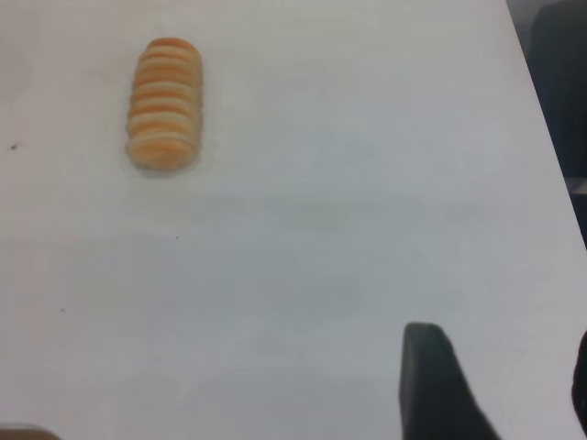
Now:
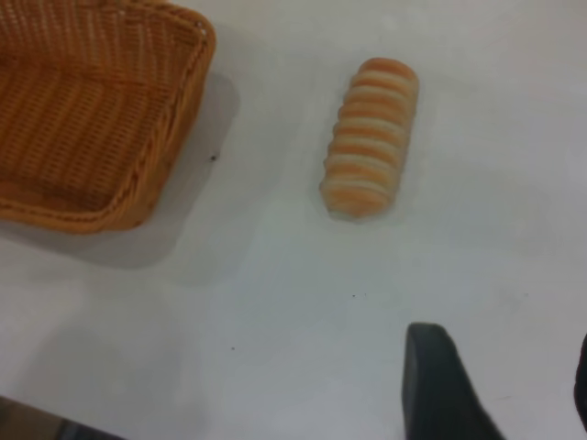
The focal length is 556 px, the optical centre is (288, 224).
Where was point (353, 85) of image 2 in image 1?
[142, 60]
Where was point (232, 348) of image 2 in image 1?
[63, 309]
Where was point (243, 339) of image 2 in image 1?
[73, 299]
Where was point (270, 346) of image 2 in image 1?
[102, 298]
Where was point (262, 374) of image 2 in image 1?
[99, 325]
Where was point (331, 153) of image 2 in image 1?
[131, 117]
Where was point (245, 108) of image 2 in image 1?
[41, 99]
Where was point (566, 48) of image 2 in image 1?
[315, 25]
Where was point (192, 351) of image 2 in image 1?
[19, 322]
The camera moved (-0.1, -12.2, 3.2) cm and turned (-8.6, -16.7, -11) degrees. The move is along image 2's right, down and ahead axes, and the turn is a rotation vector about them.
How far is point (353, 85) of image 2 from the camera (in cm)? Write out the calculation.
Match in image 1: (142, 60)
Lens distortion: small
Without the rotation = (142, 60) rotated by (8.6, 16.7, 11) degrees = (346, -41)
Parallax in y = -41 - 85 = -126 px
Pixels from centre = -41 - 224 = -265 px
Depth = (focal length * move down - pixels from centre * move ahead) / parallax = (556 * (-12.2) - (-265) * 3.2) / (-126) = (-6783.2 - (-848)) / (-126) = -5935.2 / (-126) = 47.1 cm
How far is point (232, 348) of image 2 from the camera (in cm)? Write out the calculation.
Match in image 1: (63, 309)
Lens distortion: small
Without the rotation = (63, 309) rotated by (8.6, 16.7, 11) degrees = (233, 196)
Parallax in y = 196 - 348 = -152 px
Pixels from centre = 196 - 224 = -28 px
Depth = (focal length * move down - pixels from centre * move ahead) / parallax = (556 * (-12.2) - (-28) * 3.2) / (-152) = (-6783.2 - (-89.6)) / (-152) = -6693.6 / (-152) = 44.0 cm
